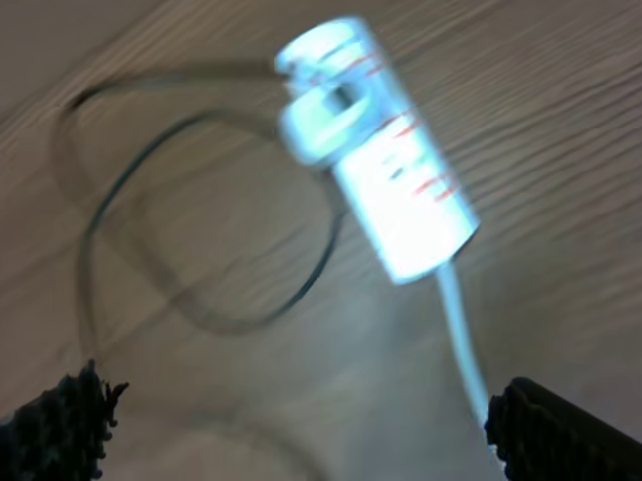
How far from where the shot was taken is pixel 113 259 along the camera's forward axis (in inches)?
16.40

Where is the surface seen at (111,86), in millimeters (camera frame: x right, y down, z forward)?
(-211, -155, 430)

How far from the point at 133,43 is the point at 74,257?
22.2 centimetres

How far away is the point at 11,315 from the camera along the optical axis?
0.448 m

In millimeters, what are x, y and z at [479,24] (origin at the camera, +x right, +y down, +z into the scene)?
(123, -167, 335)

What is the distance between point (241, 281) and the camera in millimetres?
378

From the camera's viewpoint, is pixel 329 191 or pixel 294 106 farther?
pixel 329 191

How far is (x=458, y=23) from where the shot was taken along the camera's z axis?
34.0 cm

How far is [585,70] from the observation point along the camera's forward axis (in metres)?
0.313

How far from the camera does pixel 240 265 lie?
38.0 cm

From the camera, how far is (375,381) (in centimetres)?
34.2

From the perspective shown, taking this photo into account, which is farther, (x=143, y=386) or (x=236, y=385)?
(x=143, y=386)

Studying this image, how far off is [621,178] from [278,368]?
29.4 cm

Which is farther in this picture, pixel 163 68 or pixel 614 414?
pixel 163 68

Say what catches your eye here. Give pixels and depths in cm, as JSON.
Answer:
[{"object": "socket", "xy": [379, 159], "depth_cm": 32.4}]

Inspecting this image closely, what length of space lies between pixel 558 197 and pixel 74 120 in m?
0.454

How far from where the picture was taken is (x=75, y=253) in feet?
1.410

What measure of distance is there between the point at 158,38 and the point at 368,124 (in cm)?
25.0
